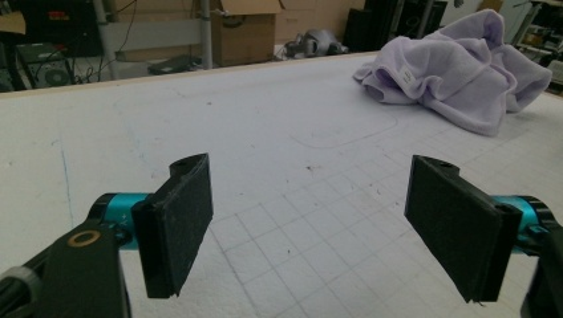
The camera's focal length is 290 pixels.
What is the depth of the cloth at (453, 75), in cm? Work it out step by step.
Physical size ≈ 14.3 cm
Edges: (421, 39), (498, 126)
Size in the image = √((498 - 421)² + (126 - 39)²) = 116 px
Distance = focal length × physical size / size in the image = 290 × 14.3 / 116 = 35.8 cm
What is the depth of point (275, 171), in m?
0.238
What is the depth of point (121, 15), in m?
1.611
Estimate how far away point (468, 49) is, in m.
0.369
